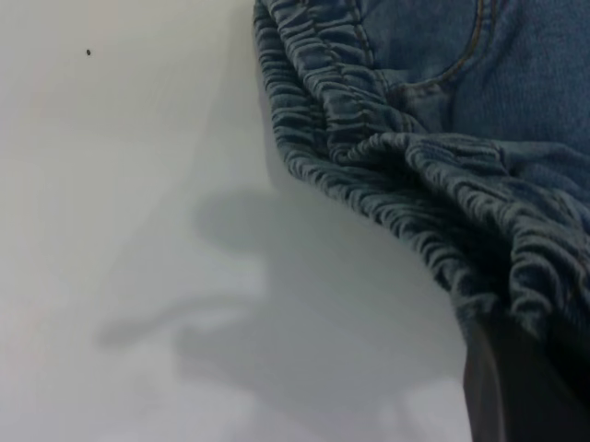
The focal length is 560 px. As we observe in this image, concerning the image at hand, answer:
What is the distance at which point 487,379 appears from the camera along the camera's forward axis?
0.10 meters

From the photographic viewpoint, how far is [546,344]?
0.11m

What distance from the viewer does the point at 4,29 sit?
343mm

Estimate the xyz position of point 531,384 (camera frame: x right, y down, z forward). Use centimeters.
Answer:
(3.8, 2.6, 9.4)

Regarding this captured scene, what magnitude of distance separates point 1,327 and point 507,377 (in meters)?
0.28

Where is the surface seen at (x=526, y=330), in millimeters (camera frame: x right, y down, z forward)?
(45, 20, 113)

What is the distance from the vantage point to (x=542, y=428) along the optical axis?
8.2cm

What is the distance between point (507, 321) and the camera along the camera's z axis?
11.8cm

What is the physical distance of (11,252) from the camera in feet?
1.02

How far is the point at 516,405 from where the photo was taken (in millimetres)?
88

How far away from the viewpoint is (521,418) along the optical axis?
0.277ft

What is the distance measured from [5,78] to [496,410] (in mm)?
341

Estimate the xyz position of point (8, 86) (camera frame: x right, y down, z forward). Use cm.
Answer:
(-17.2, -8.3, 33.5)

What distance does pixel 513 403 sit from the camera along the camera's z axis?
0.291 feet
